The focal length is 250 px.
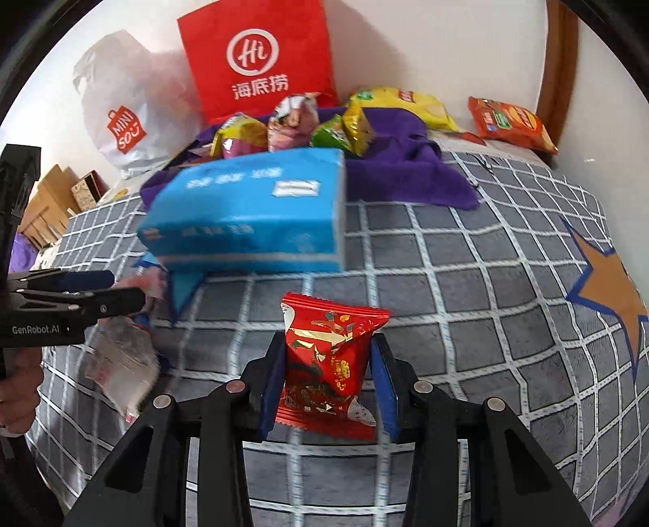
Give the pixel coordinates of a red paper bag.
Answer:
(260,57)

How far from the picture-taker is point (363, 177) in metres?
0.202

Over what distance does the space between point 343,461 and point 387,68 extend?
21.37 inches

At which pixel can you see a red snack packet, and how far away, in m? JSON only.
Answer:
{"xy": [331, 361], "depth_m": 0.099}

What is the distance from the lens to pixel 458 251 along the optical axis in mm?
174

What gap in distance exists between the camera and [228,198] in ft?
0.478

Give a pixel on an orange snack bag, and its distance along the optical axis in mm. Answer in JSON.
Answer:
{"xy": [511, 122], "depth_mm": 300}

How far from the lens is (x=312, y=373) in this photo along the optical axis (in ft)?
0.326

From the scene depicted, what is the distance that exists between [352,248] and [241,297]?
0.088 metres

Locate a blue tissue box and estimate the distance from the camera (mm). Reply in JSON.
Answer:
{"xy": [252, 211], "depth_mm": 137}

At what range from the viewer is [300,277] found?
17.2 centimetres

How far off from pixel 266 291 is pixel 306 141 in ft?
0.569

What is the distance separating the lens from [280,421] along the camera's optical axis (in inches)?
4.19

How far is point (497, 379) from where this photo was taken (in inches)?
4.46

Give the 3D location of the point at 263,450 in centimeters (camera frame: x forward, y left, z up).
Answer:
(9.9, 3.3, -8.7)

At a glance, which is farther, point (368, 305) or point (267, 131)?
point (267, 131)

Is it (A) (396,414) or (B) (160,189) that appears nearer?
(A) (396,414)

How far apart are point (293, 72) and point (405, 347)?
38.5 cm

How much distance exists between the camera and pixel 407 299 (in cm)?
15.5

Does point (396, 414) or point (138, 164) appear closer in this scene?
point (396, 414)

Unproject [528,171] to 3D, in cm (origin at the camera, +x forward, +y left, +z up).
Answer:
(24.0, -27.3, 14.4)

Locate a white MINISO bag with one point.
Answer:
[122, 106]

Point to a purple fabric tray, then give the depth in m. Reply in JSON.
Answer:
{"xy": [406, 174], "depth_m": 0.195}
